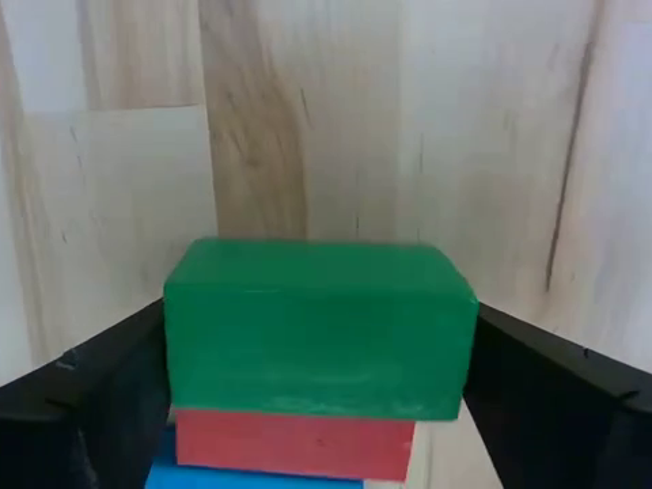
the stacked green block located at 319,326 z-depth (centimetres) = 8.6
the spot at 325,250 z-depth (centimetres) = 10.3
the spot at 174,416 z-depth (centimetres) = 11.2
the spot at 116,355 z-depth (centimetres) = 6.9
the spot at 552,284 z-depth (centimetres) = 11.7
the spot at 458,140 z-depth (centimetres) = 10.5
